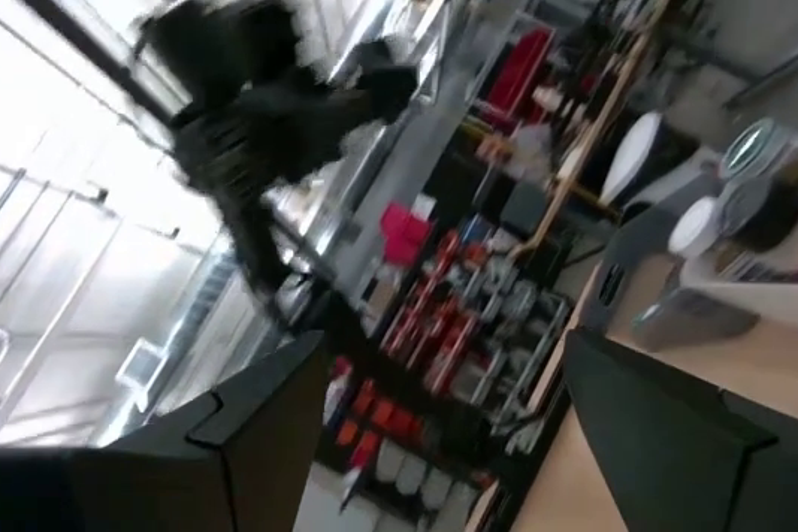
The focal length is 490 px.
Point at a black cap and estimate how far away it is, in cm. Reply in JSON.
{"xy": [762, 211], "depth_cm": 26.9}
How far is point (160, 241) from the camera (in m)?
3.541
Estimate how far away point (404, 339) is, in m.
2.356
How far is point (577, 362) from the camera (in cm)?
10.0
